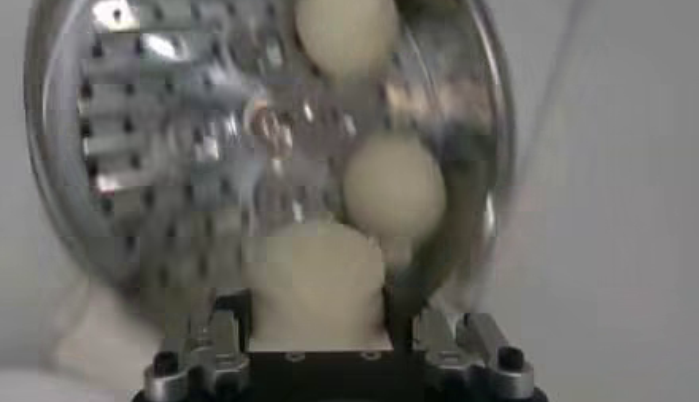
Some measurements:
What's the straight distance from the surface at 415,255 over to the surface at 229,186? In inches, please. about 5.1 inches
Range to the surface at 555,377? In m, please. about 0.488 metres
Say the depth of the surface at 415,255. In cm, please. about 35.2 centimetres
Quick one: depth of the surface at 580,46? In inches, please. about 26.8 inches
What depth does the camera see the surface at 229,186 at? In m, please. about 0.335 metres
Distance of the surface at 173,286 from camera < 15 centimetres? no
